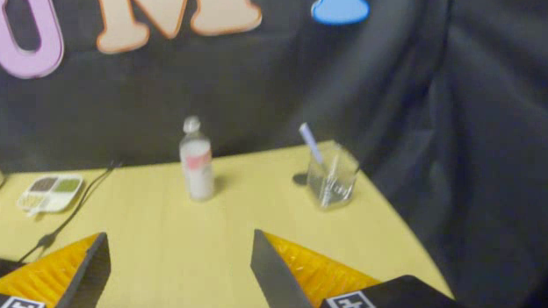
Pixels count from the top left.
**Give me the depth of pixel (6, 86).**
45.7 cm

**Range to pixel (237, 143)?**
73.7 cm

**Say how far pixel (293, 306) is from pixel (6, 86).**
81.3 cm

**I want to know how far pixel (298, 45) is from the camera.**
62.6 cm

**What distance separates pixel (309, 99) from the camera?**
71.1 cm

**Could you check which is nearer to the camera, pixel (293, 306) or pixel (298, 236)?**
pixel (293, 306)

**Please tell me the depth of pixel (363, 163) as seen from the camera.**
86.3 cm

